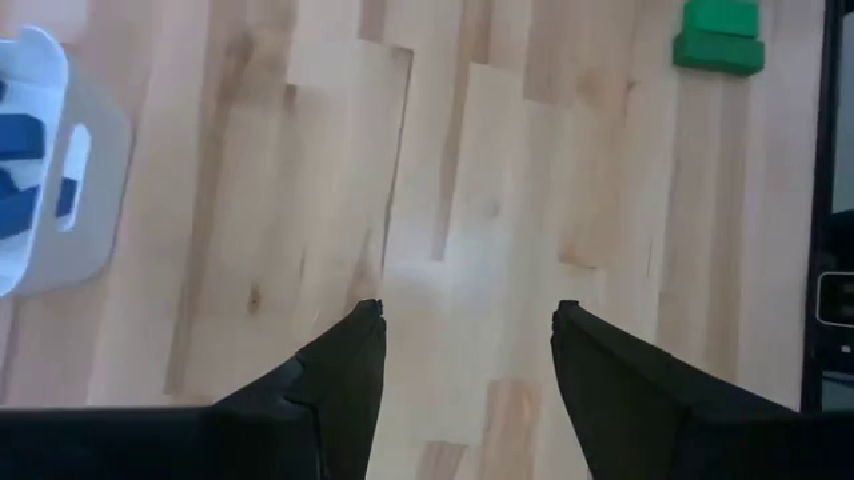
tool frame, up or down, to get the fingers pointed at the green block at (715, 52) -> Up
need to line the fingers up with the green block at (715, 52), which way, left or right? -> Right
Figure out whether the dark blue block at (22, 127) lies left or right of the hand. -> Left
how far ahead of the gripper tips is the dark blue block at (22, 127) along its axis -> Approx. 17.0 centimeters
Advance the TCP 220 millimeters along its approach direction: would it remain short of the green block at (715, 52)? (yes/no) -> Yes
